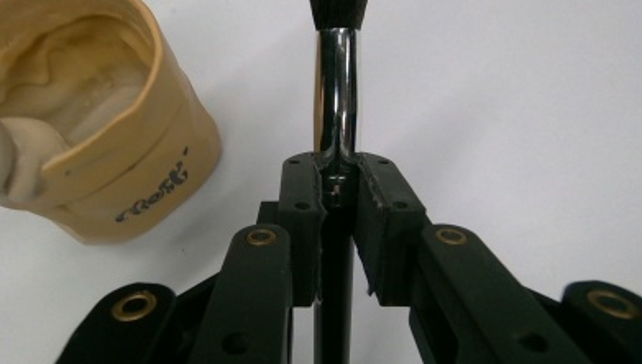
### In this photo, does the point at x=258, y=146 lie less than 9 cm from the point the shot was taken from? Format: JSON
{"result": false}

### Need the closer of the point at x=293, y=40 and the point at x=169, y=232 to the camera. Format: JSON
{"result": "point at x=169, y=232"}

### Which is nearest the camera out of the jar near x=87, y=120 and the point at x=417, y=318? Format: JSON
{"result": "point at x=417, y=318"}

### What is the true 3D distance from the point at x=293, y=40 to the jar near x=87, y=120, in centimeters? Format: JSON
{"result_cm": 11.0}

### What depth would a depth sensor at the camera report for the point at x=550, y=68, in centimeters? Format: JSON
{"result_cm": 19.0}

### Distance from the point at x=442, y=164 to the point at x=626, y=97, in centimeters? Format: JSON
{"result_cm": 10.5}

